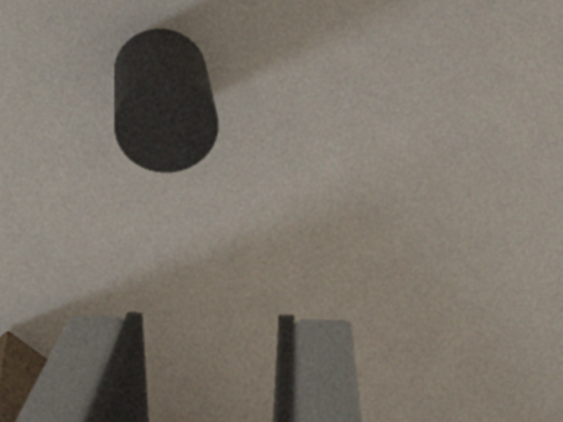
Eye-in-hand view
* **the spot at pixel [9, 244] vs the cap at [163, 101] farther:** the spot at pixel [9, 244]
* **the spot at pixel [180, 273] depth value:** 17 centimeters
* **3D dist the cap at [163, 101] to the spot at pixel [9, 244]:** 5 centimeters
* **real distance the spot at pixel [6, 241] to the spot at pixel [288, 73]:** 6 centimeters
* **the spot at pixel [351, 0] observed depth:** 15 centimeters
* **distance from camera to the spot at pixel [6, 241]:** 16 centimeters
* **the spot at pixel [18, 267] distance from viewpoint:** 17 centimeters
